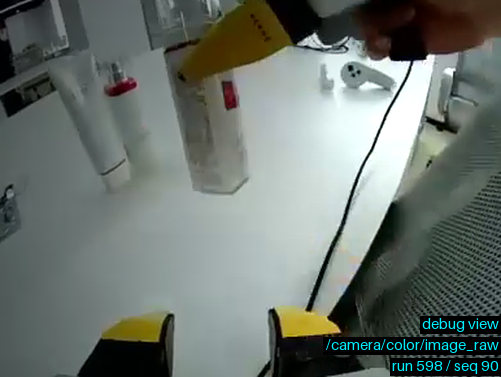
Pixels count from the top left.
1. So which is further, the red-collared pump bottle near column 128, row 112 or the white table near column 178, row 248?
the red-collared pump bottle
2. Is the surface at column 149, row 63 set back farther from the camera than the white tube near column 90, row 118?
yes
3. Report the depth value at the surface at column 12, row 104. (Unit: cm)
256.0 centimeters
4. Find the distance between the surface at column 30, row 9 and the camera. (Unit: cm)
315.6 centimeters
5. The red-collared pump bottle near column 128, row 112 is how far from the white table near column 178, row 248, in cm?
17.8 centimeters
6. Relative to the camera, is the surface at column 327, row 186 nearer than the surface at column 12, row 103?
yes
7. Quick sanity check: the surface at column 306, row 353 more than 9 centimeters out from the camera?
no
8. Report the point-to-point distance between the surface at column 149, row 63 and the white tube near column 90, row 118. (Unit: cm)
78.3 centimeters
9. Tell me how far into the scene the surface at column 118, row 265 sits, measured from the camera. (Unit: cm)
24.1 centimeters
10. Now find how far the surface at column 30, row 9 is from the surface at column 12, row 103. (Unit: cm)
261.0 centimeters
